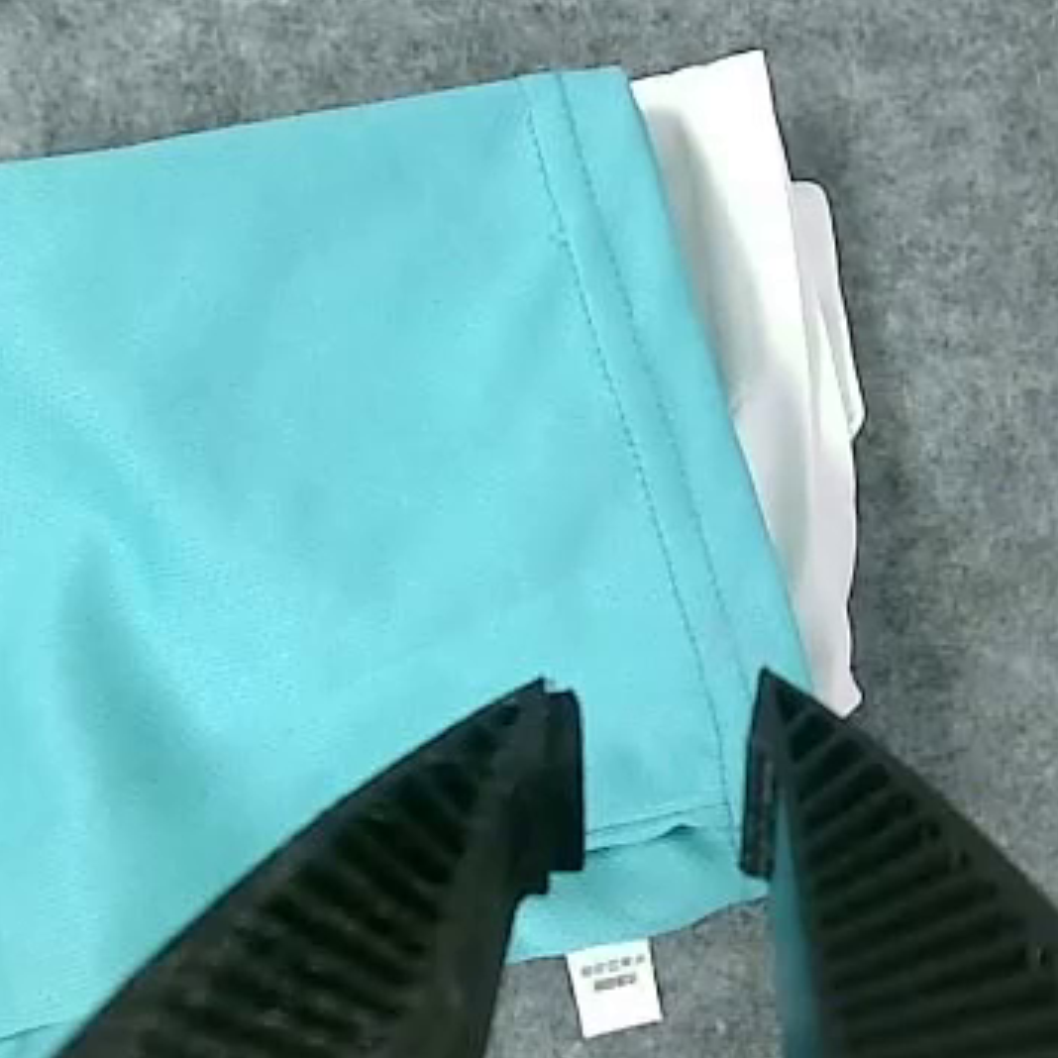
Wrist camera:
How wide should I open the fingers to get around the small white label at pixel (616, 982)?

13 millimeters

